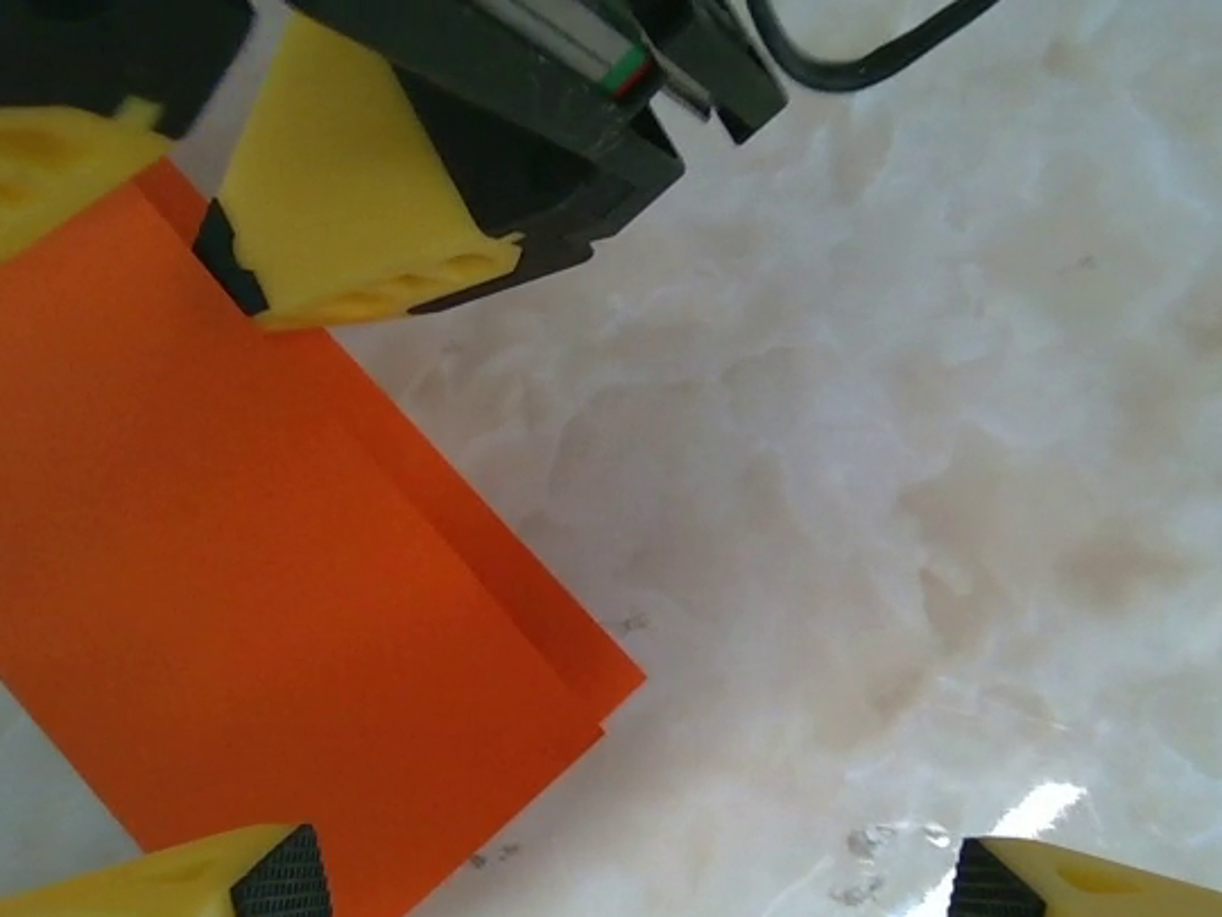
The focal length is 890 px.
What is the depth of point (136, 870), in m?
0.08
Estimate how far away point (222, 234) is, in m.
0.15
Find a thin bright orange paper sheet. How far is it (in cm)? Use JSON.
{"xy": [236, 587], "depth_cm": 17.7}
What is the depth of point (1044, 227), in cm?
22.1
